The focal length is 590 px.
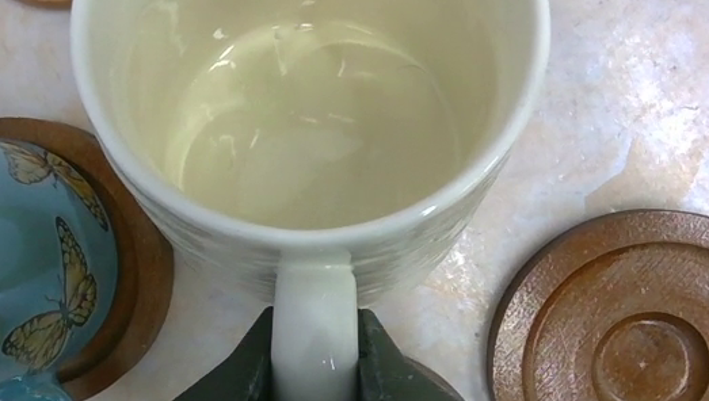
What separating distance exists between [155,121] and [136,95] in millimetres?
12

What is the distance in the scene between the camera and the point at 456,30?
15.1 centimetres

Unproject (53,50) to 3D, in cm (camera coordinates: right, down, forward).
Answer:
(-11.3, -5.6, 21.7)

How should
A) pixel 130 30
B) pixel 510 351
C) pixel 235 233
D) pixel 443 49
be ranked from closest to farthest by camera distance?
pixel 235 233, pixel 130 30, pixel 443 49, pixel 510 351

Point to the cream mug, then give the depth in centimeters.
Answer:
[309, 100], 18.0 centimeters

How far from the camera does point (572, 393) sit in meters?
0.206

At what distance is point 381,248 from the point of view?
124 millimetres

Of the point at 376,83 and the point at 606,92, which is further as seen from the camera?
the point at 606,92

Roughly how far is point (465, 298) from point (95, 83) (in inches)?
5.86

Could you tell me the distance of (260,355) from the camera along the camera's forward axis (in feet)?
0.353

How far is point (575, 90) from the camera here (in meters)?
0.212

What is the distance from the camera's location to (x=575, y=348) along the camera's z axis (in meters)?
0.206

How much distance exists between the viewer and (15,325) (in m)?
0.141

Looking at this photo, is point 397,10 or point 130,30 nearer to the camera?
point 130,30

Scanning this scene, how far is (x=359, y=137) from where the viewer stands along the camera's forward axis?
18.1 centimetres

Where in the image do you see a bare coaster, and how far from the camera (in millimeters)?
[656,346], 207 millimeters

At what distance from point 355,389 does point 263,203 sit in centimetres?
8.3

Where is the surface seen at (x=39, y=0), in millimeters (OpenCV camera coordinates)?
(-113, -72, 209)

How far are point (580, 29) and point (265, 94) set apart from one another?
0.113 m
